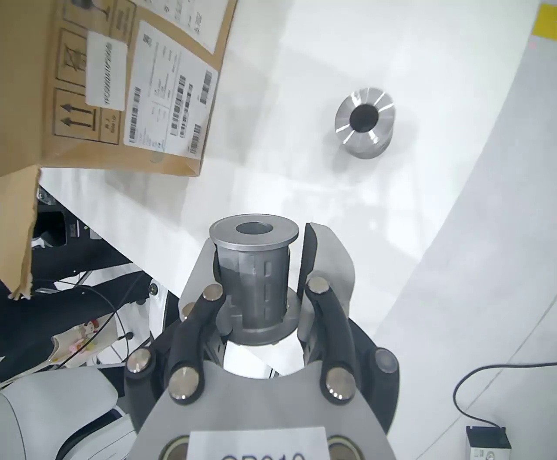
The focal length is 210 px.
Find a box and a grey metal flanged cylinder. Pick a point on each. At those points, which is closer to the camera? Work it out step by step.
Box: pixel (103, 83), depth ≈ 16.2 cm
Grey metal flanged cylinder: pixel (252, 243), depth ≈ 9.3 cm
Depths: 9.3 < 16.2
Answer: grey metal flanged cylinder
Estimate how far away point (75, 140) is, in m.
0.165
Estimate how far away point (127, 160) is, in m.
0.207
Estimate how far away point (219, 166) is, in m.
0.272
